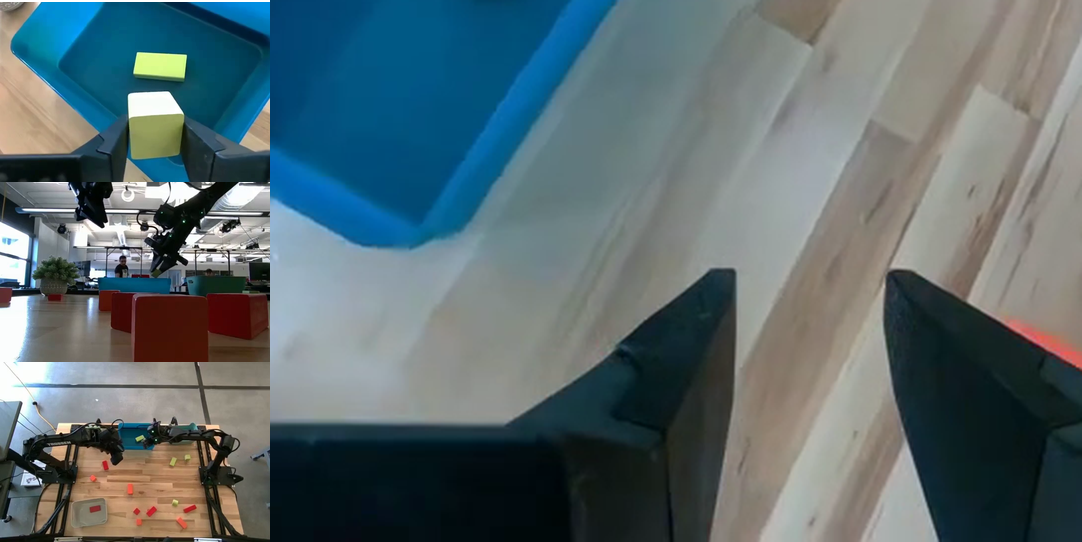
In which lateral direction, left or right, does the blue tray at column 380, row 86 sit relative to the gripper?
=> left
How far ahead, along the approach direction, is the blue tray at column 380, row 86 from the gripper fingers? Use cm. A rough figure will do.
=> approx. 20 centimeters
